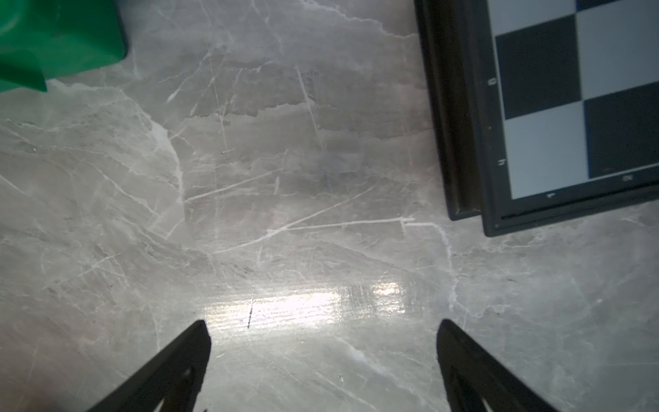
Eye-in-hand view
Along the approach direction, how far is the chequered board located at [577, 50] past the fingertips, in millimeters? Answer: 60 mm forward.
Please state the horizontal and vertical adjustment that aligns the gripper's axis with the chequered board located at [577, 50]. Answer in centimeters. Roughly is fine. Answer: You'd move 11 cm to the right and 10 cm up.
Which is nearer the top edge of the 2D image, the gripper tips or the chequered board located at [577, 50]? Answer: The chequered board located at [577, 50] is closer to the top edge than the gripper tips.
